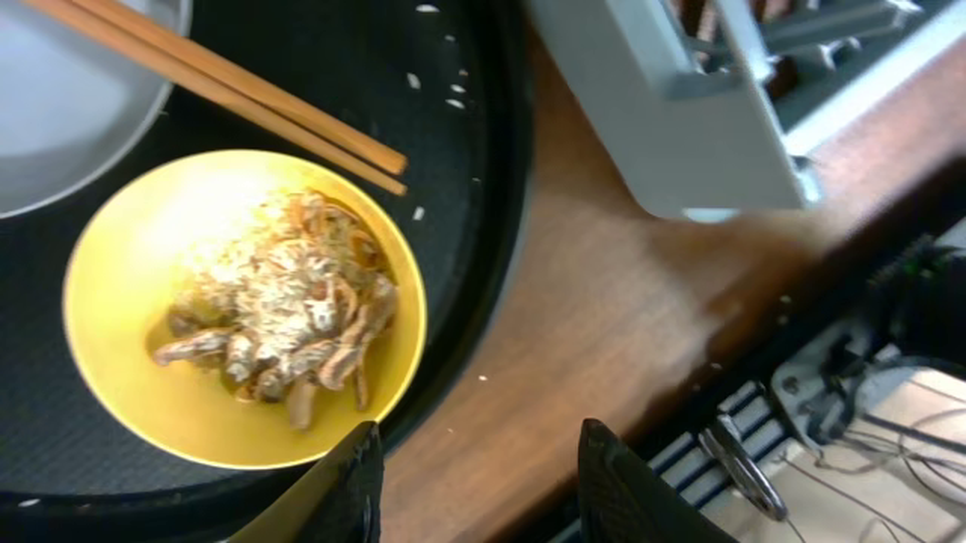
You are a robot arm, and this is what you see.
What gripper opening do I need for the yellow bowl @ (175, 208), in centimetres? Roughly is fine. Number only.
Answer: 12
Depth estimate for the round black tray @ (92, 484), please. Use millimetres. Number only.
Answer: 225
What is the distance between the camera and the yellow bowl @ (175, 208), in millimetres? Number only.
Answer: 175
